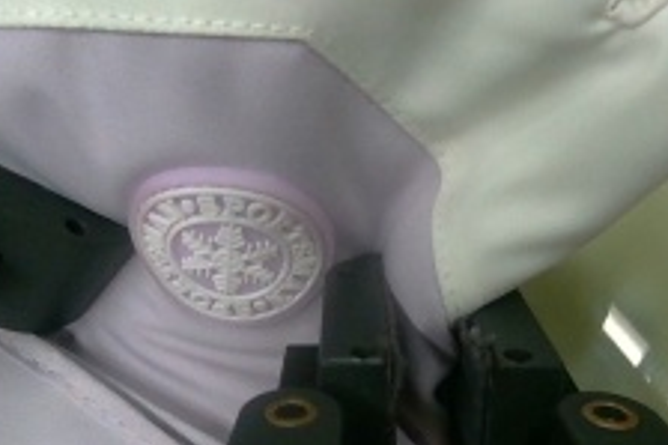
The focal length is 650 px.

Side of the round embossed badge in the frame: left.
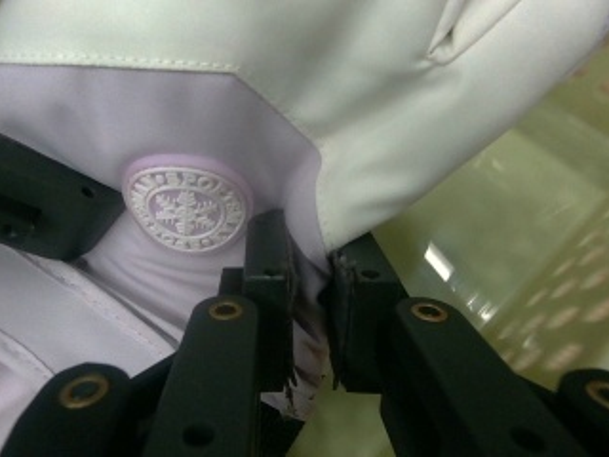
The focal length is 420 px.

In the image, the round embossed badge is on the left.
